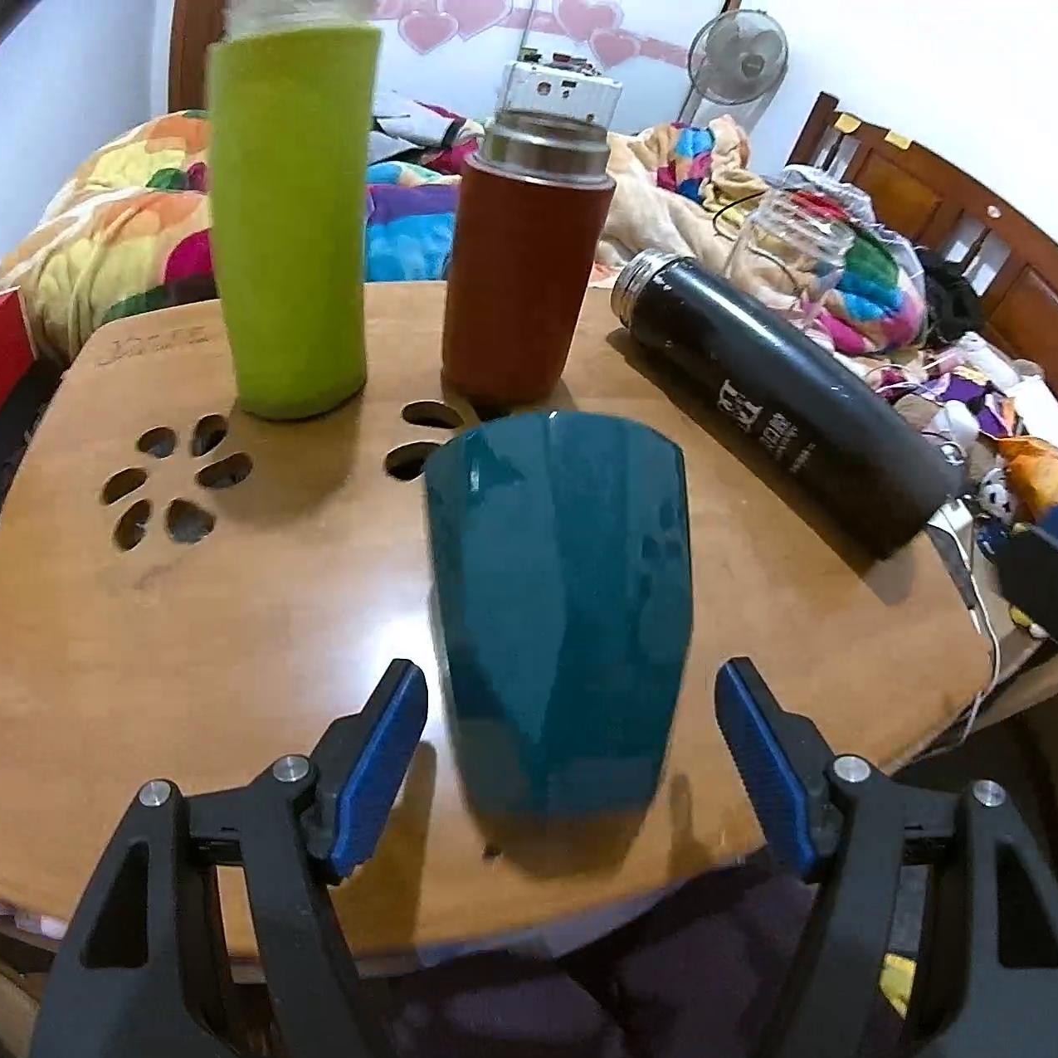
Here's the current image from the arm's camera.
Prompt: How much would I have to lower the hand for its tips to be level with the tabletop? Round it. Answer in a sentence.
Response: The tips are 3 cm up.

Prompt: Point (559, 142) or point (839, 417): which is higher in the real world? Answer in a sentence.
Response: It's point (559, 142).

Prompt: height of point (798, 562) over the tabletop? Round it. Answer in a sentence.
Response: It's 0 cm up.

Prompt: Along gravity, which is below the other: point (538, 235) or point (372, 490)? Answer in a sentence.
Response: It's point (372, 490).

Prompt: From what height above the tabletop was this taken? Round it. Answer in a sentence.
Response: The camera is at 16 cm.

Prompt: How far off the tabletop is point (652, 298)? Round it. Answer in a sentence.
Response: It's 4 cm up.

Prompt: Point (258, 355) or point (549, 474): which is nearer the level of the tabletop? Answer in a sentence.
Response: It's point (258, 355).

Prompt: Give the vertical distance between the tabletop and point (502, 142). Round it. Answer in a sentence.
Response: It's 12 cm up.

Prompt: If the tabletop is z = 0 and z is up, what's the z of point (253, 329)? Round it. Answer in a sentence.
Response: It's 5 cm up.

